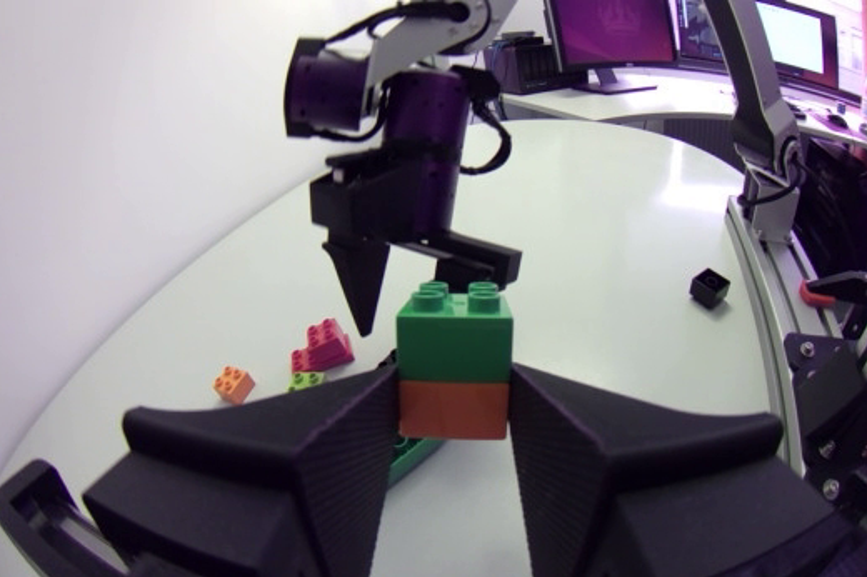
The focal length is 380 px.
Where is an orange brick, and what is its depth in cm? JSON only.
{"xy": [454, 409], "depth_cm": 10.5}
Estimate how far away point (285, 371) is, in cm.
34.6
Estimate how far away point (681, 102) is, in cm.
103.7
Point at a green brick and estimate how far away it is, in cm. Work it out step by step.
Pixel: (456, 336)
Opposite edges: (397, 331), (512, 331)
Size in pixels = 512 - 397 = 115 px
Actual size ≈ 3.2 cm
Distance = focal length · actual size / size in pixels = 380 · 3.2 / 115 = 10.6 cm
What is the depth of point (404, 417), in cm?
10.6
